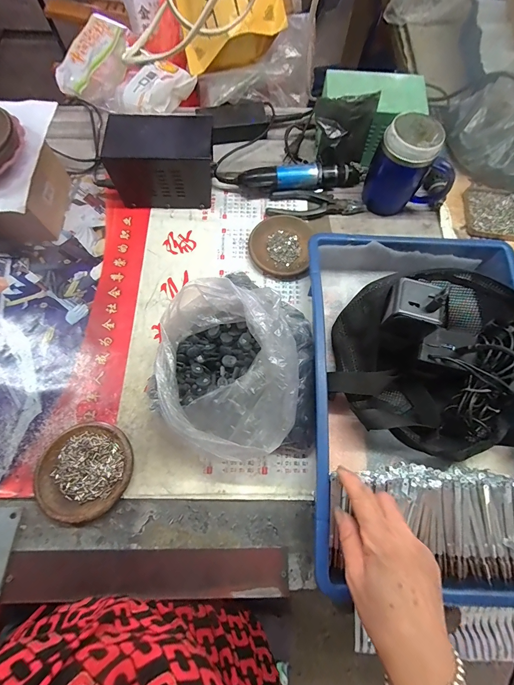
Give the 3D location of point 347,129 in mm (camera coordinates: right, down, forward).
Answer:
(145, -342, 499)

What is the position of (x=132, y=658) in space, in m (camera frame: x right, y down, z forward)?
(-0.091, 0.230, 0.227)

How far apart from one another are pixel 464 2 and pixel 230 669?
4.062 ft

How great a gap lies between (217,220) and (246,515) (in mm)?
457

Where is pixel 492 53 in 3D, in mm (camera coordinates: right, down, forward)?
(407, -499, 538)

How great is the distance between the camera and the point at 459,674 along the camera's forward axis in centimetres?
22.0

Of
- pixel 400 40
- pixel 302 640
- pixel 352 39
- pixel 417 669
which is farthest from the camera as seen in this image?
pixel 352 39

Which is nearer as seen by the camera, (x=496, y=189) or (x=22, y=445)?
(x=22, y=445)

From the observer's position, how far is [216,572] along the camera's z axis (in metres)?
0.366

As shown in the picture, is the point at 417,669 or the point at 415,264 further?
the point at 415,264

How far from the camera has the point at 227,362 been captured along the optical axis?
409 mm

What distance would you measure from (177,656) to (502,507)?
0.334 m

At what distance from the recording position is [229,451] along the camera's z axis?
0.356 metres

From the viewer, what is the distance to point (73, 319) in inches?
18.72

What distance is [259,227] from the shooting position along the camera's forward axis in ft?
1.714

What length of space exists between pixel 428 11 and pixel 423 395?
881 millimetres

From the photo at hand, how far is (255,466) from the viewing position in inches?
16.00

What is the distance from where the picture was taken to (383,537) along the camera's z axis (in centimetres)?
25.5

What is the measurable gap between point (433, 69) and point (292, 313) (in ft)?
2.293

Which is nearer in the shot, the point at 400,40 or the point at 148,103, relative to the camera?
the point at 148,103

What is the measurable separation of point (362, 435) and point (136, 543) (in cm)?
31.2

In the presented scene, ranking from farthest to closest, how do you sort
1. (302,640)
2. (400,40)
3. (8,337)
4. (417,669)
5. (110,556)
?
(302,640) → (400,40) → (8,337) → (110,556) → (417,669)

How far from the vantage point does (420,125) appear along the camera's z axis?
0.452 meters
